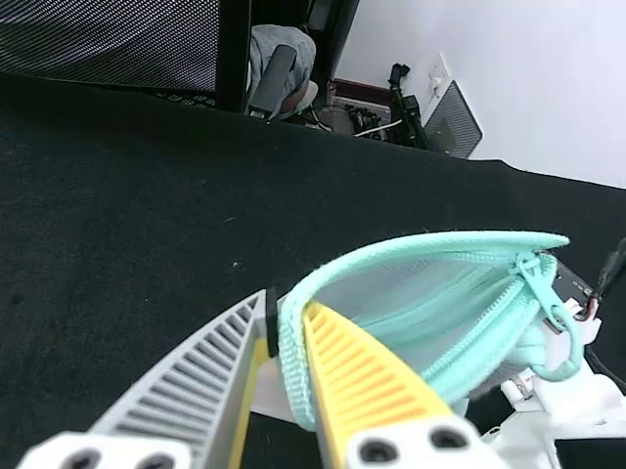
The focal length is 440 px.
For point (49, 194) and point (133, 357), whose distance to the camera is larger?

point (49, 194)

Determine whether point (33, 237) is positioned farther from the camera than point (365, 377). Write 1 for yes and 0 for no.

1

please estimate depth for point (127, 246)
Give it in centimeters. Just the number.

33.8

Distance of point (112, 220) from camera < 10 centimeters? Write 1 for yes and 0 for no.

0

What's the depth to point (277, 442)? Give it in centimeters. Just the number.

28.5

